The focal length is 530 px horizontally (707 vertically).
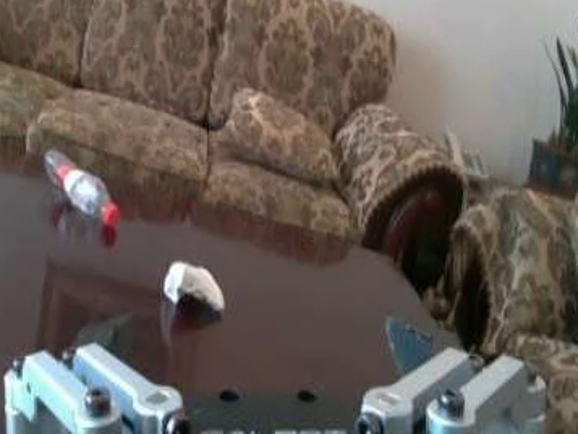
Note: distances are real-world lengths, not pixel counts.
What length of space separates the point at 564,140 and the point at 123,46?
200.9 cm

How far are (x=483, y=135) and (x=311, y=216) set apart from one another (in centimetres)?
140.1

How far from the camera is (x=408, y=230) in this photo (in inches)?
71.20

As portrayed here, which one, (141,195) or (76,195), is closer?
(76,195)

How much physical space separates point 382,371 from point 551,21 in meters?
2.242

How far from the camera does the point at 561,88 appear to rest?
8.734 feet

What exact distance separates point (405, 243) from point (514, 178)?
3.873 ft

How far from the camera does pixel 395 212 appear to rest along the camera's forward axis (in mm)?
1777

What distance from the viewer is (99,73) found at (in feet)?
6.704

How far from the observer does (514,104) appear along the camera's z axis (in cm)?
272.4

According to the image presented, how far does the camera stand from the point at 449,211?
1.790 metres

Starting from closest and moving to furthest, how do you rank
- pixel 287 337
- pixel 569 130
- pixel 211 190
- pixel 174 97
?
pixel 287 337 < pixel 211 190 < pixel 174 97 < pixel 569 130

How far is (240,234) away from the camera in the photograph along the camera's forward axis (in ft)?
3.929

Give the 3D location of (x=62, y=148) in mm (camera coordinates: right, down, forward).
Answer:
(-683, -154, 1508)

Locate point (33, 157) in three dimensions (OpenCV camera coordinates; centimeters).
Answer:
(-59.3, -10.1, 115.5)

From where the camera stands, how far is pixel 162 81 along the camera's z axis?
2095 millimetres

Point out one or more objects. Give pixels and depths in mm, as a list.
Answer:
- wad [190,284]: 867 mm

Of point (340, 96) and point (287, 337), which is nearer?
point (287, 337)
